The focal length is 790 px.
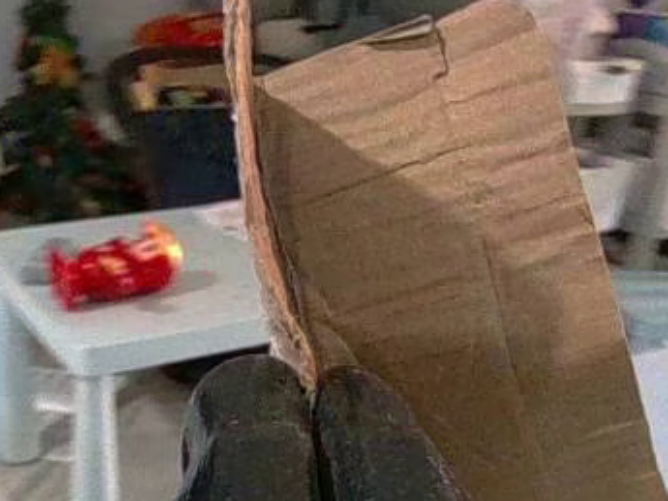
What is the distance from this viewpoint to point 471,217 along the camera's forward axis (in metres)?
0.137

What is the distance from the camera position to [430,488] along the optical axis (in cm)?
6.8

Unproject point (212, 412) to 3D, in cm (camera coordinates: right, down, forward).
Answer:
(-1.3, 1.7, 7.9)

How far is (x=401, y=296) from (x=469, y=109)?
0.034 metres

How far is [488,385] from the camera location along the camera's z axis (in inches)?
5.30

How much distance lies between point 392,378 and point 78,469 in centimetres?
100.9

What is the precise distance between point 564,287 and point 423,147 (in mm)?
33

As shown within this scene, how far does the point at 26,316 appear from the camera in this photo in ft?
3.567

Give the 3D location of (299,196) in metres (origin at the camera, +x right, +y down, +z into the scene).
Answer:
(-0.006, -0.009, 0.139)

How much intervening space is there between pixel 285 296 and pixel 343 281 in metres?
0.020

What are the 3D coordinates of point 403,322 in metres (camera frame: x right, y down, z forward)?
(0.012, 0.012, 0.136)

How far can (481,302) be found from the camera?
0.136 m

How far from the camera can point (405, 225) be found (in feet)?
0.451

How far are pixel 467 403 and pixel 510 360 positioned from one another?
0.010 m

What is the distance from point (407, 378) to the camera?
134mm

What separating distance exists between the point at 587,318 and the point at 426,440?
2.63 inches

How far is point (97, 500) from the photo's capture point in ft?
3.402

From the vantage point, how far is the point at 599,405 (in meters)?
0.134
